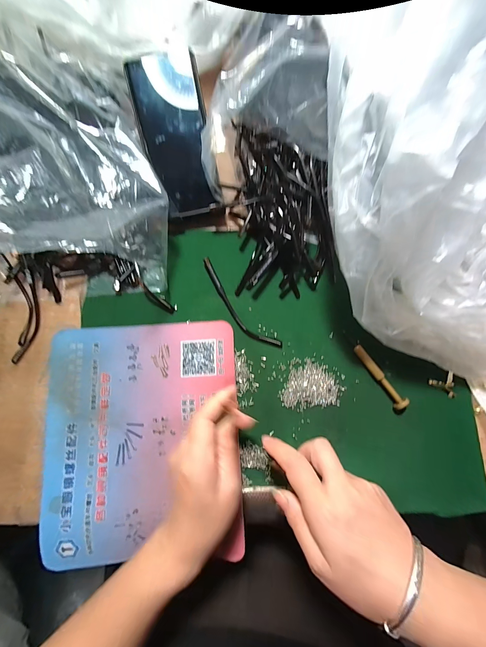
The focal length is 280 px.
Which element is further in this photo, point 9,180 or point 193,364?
point 193,364

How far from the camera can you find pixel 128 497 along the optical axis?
27.7 centimetres

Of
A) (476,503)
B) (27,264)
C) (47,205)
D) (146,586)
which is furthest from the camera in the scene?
(27,264)

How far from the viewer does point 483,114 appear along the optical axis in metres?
0.16

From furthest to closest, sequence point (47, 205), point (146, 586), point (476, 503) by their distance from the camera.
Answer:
point (476, 503), point (47, 205), point (146, 586)

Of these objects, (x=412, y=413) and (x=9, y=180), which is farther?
(x=412, y=413)

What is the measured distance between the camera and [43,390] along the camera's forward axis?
0.30 meters

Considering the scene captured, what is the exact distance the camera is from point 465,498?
10.90 inches

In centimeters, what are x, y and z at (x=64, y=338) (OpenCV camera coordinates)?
(-19.8, 1.6, 31.0)

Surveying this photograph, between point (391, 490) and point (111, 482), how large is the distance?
0.28m

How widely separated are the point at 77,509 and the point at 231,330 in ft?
0.77

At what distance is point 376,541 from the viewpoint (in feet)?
0.59

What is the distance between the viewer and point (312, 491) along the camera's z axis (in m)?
0.20

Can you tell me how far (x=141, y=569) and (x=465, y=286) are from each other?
0.34 m

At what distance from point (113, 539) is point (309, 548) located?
198 mm

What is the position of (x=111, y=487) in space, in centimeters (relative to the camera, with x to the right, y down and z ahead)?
(-13.2, 16.4, 28.0)

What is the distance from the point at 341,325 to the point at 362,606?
225mm

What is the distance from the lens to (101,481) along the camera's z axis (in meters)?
0.28

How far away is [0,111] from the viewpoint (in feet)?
0.78

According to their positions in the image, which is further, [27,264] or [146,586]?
[27,264]

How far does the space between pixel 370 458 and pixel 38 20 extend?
22.82 inches

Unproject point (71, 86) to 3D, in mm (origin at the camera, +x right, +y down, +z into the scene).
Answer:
(-164, -226, 267)

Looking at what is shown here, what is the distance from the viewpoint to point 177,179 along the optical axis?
0.32 m
